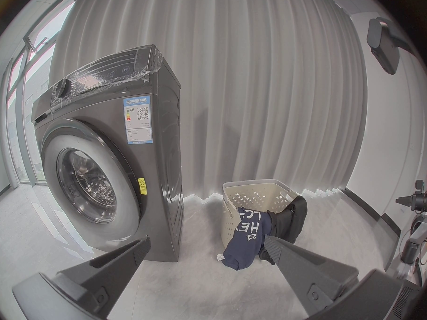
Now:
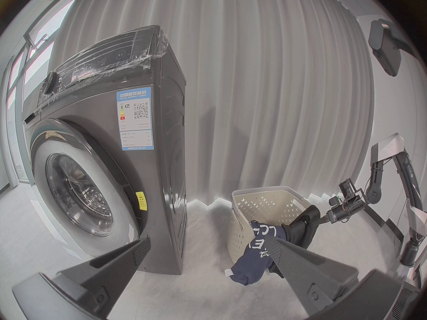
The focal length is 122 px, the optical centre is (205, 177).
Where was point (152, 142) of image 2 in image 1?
[152, 137]
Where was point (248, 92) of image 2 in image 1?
[239, 93]
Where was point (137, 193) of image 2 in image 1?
[139, 180]
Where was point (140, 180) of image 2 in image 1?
[141, 168]
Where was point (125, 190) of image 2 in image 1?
[129, 177]
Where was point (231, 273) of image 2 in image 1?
[223, 257]
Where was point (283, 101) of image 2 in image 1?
[272, 101]
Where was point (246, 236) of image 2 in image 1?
[234, 222]
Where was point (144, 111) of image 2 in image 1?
[145, 114]
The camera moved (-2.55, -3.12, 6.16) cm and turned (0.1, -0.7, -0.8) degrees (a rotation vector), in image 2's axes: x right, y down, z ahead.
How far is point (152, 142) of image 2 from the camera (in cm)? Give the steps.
Match in image 1: (152, 137)
Lens distortion: small
With the camera's turn undone = (152, 137) rotated by (-0.1, 0.7, 0.8) degrees = (154, 137)
Shift in y = 137 - 142 = -5 px, too small to triangulate
Depth by eye ≈ 20.6 cm
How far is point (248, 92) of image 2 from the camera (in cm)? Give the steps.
Match in image 1: (239, 93)
Lens distortion: too large to triangulate
Depth by eye ≈ 62.2 cm
